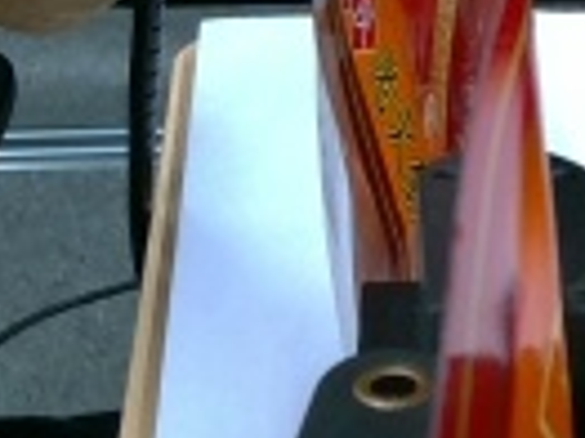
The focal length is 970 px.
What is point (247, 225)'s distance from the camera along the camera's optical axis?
419 millimetres

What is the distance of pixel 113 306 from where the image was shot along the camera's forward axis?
49.54 inches

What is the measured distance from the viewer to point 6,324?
4.114 ft

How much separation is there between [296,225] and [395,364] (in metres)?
0.342

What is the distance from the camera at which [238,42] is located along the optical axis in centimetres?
51.1

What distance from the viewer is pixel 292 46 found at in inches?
19.93

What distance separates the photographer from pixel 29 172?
1.445 m

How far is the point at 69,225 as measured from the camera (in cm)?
136.5

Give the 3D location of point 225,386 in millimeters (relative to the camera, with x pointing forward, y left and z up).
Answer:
(365, 23, -61)

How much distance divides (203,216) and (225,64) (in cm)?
10.5

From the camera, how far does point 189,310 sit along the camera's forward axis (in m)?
0.390

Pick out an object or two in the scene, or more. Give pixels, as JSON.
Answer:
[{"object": "film", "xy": [488, 359]}]

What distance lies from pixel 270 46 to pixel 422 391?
0.448 metres

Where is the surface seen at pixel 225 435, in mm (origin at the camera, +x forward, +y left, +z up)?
(350, 22, -75)
